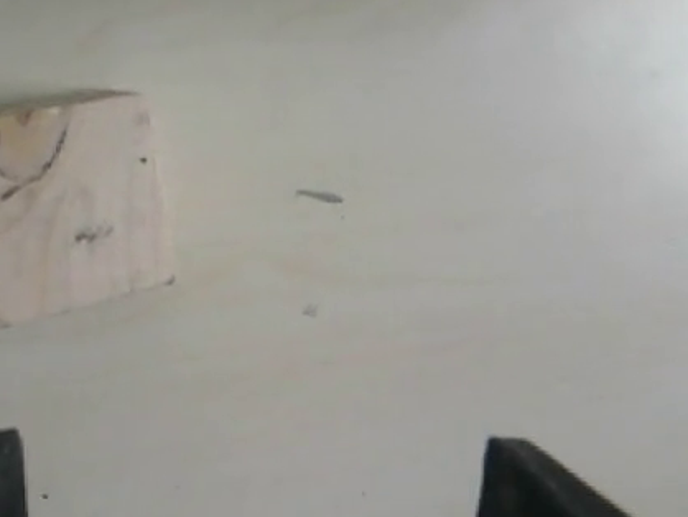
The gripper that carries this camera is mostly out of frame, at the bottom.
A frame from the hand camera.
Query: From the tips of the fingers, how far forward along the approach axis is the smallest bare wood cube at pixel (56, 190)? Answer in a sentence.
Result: The axial distance from the jaws to the smallest bare wood cube at pixel (56, 190) is 53mm.
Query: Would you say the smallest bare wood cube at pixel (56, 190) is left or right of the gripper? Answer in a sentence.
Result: In this image, the smallest bare wood cube at pixel (56, 190) sits on the gripper's left.
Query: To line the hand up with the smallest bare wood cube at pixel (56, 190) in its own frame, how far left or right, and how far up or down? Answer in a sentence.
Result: To line the gripper up with the smallest bare wood cube at pixel (56, 190) in its own frame, it should move 40mm to the left and 33mm up.
